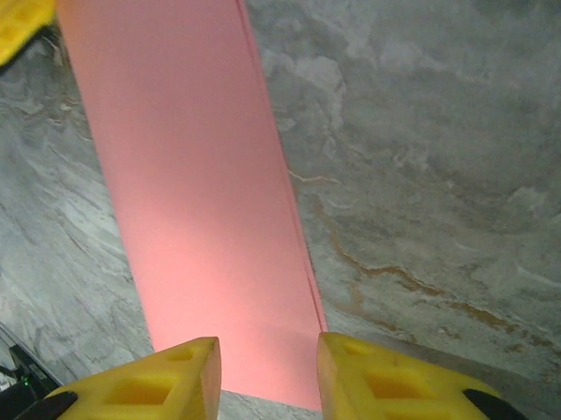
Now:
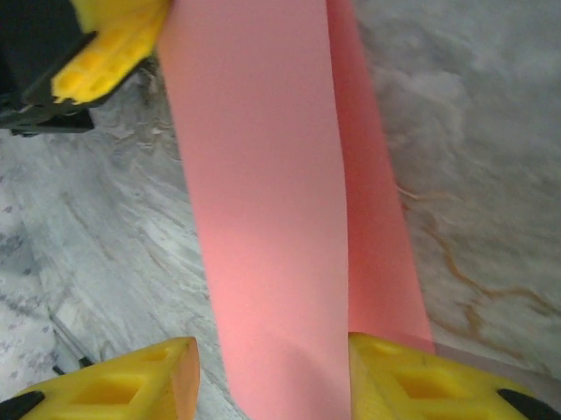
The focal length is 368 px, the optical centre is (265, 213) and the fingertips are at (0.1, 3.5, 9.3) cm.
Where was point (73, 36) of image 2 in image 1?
out of view
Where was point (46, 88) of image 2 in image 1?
out of view
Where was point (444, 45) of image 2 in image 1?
[321, 30]
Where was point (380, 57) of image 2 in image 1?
[267, 39]
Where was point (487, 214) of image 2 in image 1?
[363, 196]
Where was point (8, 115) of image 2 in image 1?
out of view
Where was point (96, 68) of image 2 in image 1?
out of view
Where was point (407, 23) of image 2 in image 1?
[289, 5]
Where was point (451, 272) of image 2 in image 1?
[336, 252]
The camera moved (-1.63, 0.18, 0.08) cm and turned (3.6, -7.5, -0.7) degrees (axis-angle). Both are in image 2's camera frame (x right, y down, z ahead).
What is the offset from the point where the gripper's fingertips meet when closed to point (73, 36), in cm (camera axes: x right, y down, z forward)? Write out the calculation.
Match in image 1: out of view, so can't triangulate
Depth ≈ 12.5 cm
Right of the camera = (x - centre x) × depth / focal length = (73 - 265) × 12.5 / 368 = -6.5 cm
Down from the camera = (y - centre y) × depth / focal length = (36 - 213) × 12.5 / 368 = -6.0 cm
From the fingertips = (right, down, depth) - fingertips = (-6.5, -6.0, 12.5) - (0.1, 3.5, 9.3) = (-6.6, -9.5, 3.2) cm
Is that point where the fingertips would close? no
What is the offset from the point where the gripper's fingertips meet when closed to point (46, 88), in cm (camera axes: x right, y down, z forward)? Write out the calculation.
Match in image 1: out of view, so can't triangulate
Depth ≈ 13.7 cm
Right of the camera ≈ -8.3 cm
Down from the camera ≈ -4.7 cm
From the fingertips = (right, down, depth) - fingertips = (-8.3, -4.7, 13.7) - (0.1, 3.5, 9.3) = (-8.4, -8.2, 4.4) cm
Is that point where the fingertips would close? no
